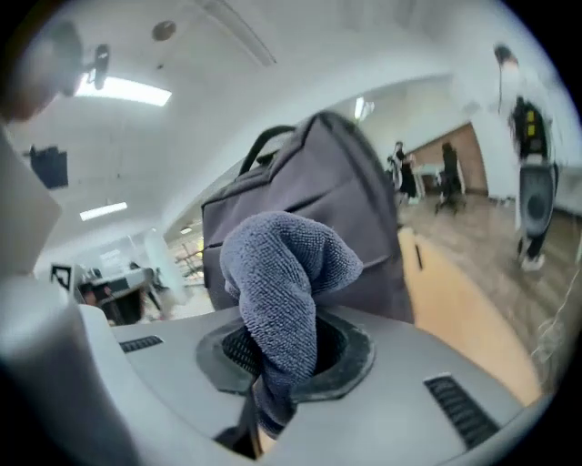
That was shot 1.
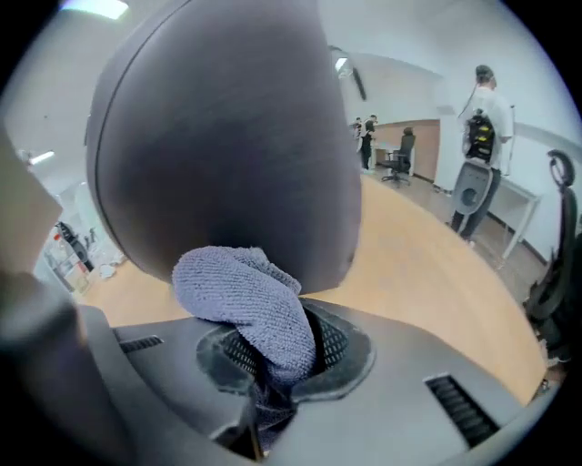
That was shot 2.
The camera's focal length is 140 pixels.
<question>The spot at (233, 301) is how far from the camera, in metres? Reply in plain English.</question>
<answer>The estimated depth of the spot at (233, 301) from the camera is 0.059 m.</answer>
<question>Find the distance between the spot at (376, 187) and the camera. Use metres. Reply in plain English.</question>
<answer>The distance from the camera to the spot at (376, 187) is 0.379 m.</answer>
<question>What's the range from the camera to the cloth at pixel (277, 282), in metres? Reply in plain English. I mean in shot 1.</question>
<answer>The cloth at pixel (277, 282) sits 0.060 m from the camera.</answer>
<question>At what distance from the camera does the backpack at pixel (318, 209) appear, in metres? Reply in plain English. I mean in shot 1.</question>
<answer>Relative to the camera, the backpack at pixel (318, 209) sits at a depth of 0.111 m.</answer>
